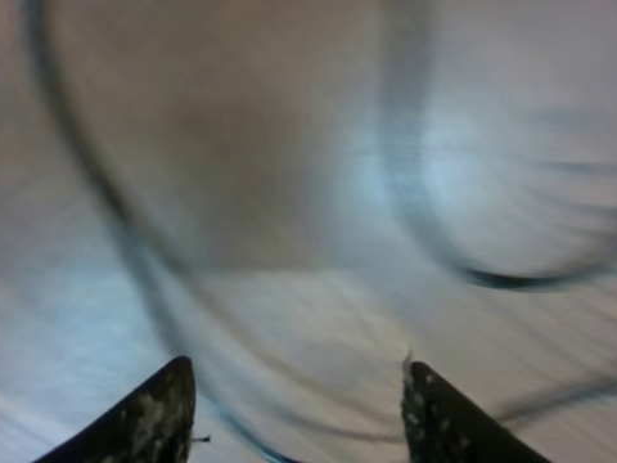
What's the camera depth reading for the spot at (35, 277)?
About 19.1 centimeters.
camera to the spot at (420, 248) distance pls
About 19.5 centimeters.
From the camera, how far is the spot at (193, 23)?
About 16.2 centimeters.
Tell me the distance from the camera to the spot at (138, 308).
About 19.8 centimeters.
